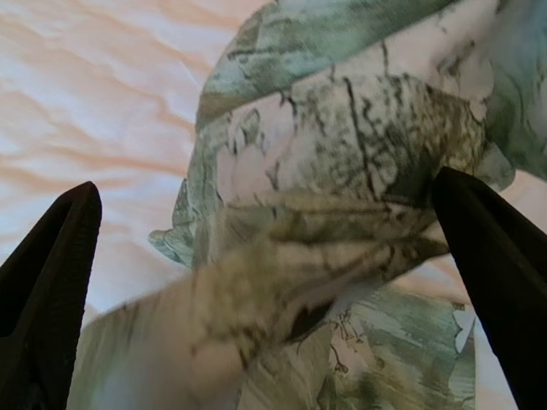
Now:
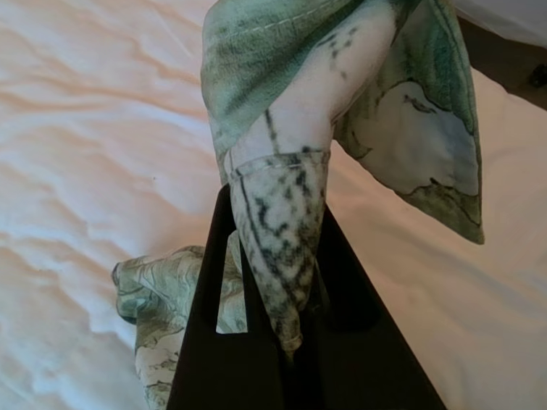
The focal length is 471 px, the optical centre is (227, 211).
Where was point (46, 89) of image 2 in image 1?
[63, 162]
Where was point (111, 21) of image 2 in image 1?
[133, 76]
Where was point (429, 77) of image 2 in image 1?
on the gripper
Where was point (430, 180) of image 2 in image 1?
on the gripper
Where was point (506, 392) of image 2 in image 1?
out of view
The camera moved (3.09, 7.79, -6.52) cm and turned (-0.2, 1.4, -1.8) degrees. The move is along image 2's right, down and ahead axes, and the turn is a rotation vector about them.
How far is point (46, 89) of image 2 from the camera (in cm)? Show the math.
In image 1: (63, 162)
Lens distortion: small
Without the rotation = (63, 162) rotated by (0.2, -1.4, 1.8) degrees = (52, 155)
Disparity in y = 155 - 89 = 66 px
Pixels from centre = 155 - 211 = -56 px
Depth = (focal length × move down - pixels from centre × move ahead) / disparity = (471 × 7.79 - (-56) × (-6.52)) / 66 = (3669.09 - 365.12) / 66 = 3303.97 / 66 = 50.1 cm
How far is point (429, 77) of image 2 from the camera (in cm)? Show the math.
In image 1: it moves with the camera, so can't triangulate
Depth ≈ 9.4 cm
